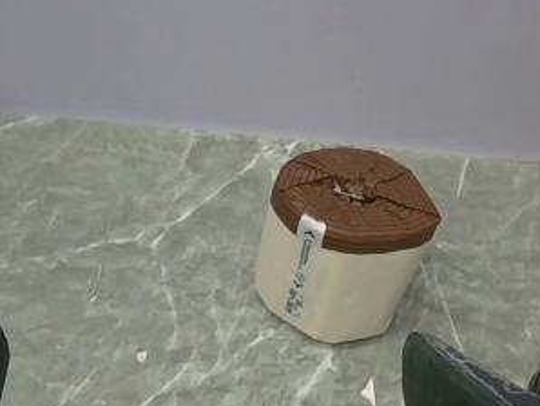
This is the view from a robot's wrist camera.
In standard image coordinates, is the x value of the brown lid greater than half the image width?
Yes.

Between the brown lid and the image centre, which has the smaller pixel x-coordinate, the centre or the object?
The centre.

